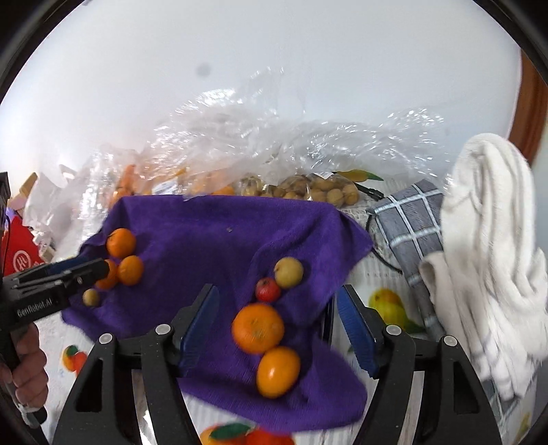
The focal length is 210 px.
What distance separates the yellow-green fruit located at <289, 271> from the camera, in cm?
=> Roughly 18.3 cm from the viewpoint.
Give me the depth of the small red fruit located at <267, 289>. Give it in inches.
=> Depth: 7.1 in.
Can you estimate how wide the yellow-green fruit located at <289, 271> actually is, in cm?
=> Probably around 2.6 cm.
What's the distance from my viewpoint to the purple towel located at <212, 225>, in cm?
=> Its depth is about 25.6 cm.
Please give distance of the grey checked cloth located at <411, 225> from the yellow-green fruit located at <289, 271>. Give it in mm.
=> roughly 137 mm
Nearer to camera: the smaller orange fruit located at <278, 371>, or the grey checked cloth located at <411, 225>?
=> The smaller orange fruit, by the look of it.
